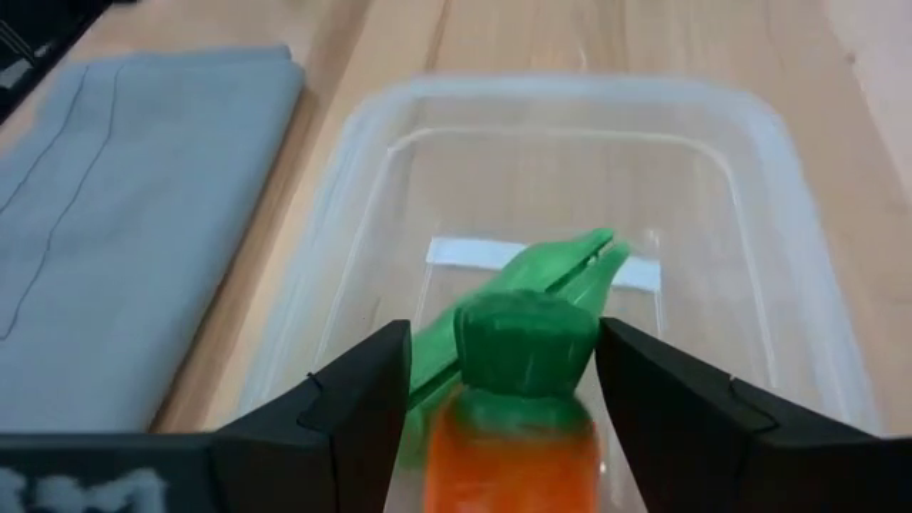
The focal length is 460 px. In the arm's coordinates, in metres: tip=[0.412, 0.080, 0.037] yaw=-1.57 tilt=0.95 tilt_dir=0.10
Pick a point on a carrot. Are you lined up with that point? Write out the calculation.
Carrot: at (509, 426)
Spot straight below the gripper: (502, 336)
Gap right in the image: about 0.000 m
Gap up in the image: about -0.022 m
Image right, in the arm's axes = (cos(yaw), sin(yaw)) = (cos(-1.57), sin(-1.57)) = (0.001, -1.000)
Image up, in the arm's axes = (-sin(yaw), cos(yaw)) = (1.000, 0.001)
Move = gap right * image right + gap up * image up = 0.000 * (0.001, -1.000) + (-0.022) * (1.000, 0.001) = (-0.022, 0.000) m
Target = tip + move = (0.412, 0.080) + (-0.022, 0.000) = (0.390, 0.080) m
Length of the move = sqrt((-0.022)^2 + 0.000^2) = 0.022 m
Lined up (within 0.02 m)? 0.022 >= 0.02, so no
